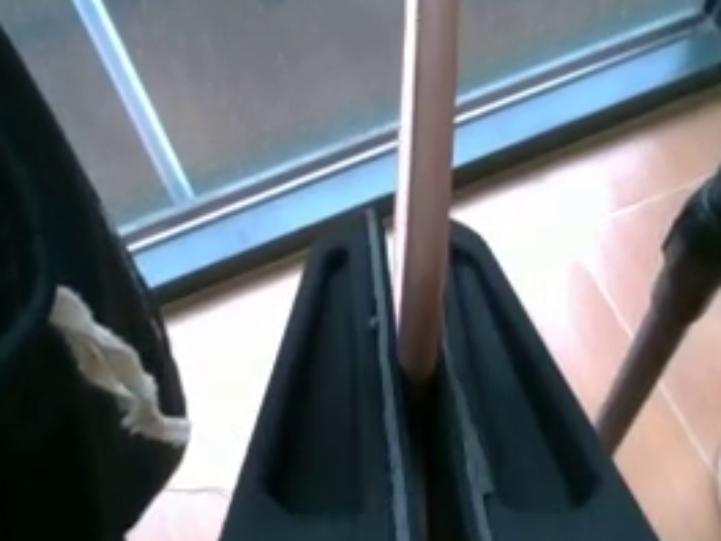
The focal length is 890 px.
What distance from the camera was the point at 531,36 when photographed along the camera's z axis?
125.3 cm

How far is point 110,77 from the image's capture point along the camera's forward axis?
106.5 centimetres

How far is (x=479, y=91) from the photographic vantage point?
1315mm

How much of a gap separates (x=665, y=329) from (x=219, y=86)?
0.839 metres

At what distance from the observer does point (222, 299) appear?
126.7 cm

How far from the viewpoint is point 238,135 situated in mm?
1231

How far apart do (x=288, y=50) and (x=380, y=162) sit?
0.799ft

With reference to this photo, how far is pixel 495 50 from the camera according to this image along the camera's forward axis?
125.4 cm

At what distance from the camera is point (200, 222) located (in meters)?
1.288

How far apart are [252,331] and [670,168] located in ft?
2.114

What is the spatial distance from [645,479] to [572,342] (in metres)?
0.198

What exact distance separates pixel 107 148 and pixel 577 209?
656mm

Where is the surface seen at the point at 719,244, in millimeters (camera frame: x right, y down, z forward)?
(137, -10, 344)

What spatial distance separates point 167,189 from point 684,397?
751 mm

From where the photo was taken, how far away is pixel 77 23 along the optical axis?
982 mm

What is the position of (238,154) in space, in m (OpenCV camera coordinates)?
(-0.175, -0.166, 1.263)

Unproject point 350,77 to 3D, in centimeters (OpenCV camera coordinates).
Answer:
(-1.5, -26.3, 121.5)

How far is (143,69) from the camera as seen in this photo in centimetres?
107.5
